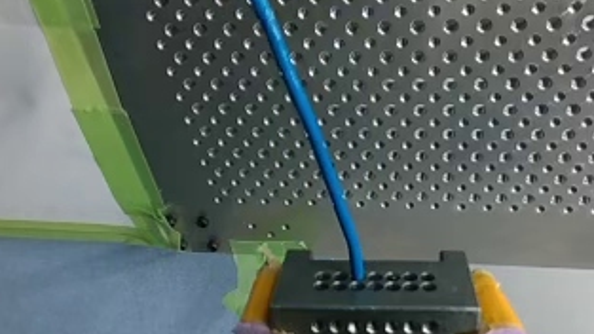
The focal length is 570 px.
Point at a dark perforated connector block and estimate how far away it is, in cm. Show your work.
Pixel: (412, 306)
Edges: (274, 297), (475, 300)
Span in the image = √((475 - 274)² + (300 - 297)²) = 201 px
True span ≈ 4.0 cm
Depth = focal length × true span / span in the image = 570 × 4.0 / 201 = 11.3 cm
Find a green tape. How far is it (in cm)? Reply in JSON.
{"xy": [253, 253], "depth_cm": 52.0}
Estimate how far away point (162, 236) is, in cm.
52.0
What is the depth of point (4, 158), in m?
0.482
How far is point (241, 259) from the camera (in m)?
0.527
